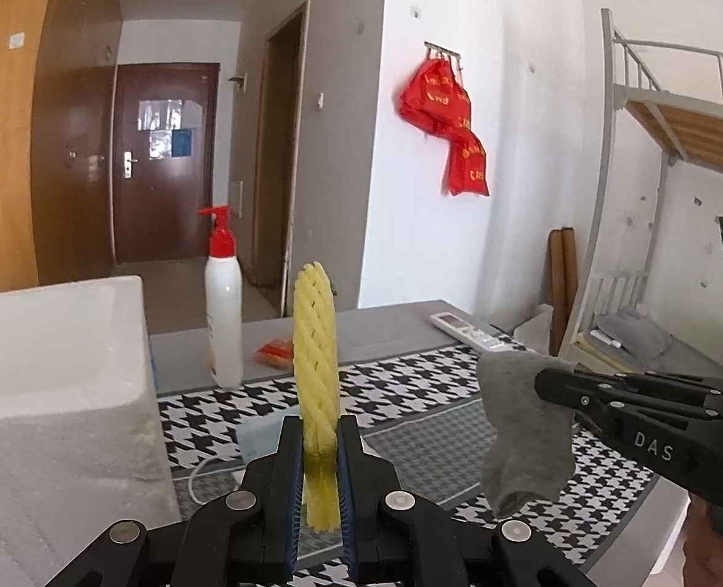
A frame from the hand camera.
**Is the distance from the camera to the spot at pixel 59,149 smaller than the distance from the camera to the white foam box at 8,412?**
no

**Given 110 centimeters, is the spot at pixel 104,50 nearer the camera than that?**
no

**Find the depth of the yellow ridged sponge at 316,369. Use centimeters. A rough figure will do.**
12 centimeters

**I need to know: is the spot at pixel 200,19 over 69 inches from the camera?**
yes

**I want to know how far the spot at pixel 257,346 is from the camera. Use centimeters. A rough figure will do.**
50 centimeters

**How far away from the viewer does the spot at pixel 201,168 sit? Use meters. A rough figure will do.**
3.39 meters

